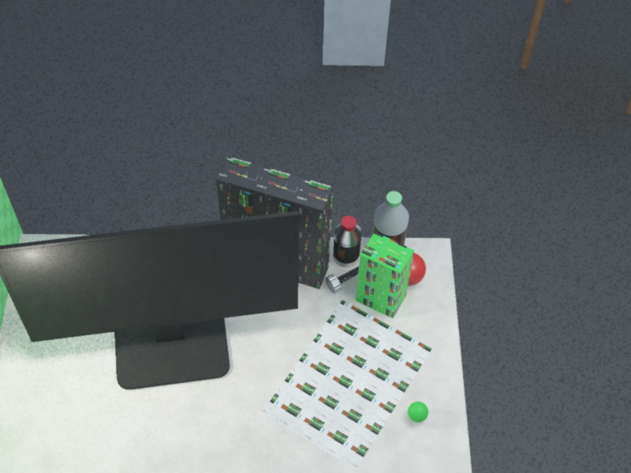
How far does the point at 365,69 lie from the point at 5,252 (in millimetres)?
1912

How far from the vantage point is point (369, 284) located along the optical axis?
192.8cm

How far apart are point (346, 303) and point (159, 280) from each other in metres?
0.44

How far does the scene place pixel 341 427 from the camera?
1847mm

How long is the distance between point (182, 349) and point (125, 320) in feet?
0.50

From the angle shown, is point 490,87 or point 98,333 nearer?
point 98,333

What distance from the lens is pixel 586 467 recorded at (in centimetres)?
250.3

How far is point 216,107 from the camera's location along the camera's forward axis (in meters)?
3.17

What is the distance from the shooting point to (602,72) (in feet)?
10.79

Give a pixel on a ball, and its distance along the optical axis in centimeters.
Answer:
[418, 411], 182.7 centimeters

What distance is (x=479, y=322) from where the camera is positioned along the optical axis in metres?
2.74

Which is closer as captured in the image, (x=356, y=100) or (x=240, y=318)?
(x=240, y=318)

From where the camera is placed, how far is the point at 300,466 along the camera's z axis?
1803 mm

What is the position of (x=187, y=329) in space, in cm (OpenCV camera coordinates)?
(-25.6, 18.6, 194.9)

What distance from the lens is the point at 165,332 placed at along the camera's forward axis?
190.2 centimetres

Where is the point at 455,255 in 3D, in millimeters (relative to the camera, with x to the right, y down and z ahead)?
(411, 54, 2865)

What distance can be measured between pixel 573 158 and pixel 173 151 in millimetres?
1259

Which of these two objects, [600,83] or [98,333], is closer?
[98,333]
